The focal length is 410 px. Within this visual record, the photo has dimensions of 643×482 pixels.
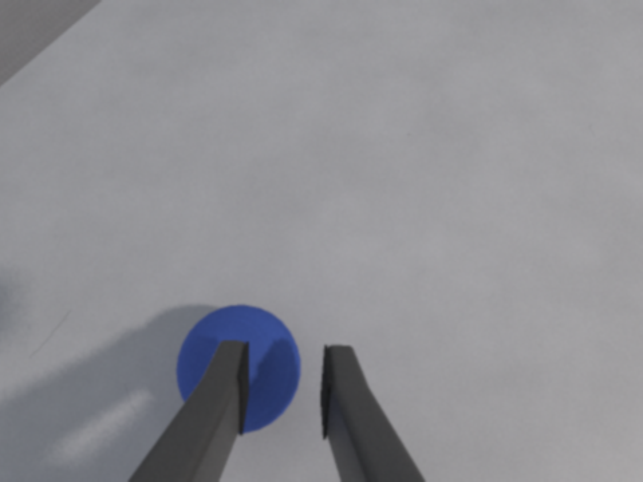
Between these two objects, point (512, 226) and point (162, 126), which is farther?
point (162, 126)

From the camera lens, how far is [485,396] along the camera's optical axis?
0.154 m

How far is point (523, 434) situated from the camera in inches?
5.83

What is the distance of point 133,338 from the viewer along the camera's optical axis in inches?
6.57

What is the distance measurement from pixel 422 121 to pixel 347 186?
0.053 metres

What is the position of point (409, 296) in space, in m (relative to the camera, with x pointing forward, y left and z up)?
(0.170, -0.036, -0.023)

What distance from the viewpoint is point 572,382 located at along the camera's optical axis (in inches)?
6.10

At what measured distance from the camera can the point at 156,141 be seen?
0.212 meters

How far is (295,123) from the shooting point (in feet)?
0.695

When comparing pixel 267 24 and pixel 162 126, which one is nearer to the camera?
pixel 162 126

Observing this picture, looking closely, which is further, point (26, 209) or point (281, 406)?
point (26, 209)

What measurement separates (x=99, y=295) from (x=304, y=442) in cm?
11.0

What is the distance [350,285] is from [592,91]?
0.156 metres

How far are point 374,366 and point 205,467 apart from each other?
9.3 cm

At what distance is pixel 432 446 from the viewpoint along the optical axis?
0.147 metres

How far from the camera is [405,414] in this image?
0.498ft

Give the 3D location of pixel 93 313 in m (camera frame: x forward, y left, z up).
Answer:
(0.172, 0.102, -0.032)
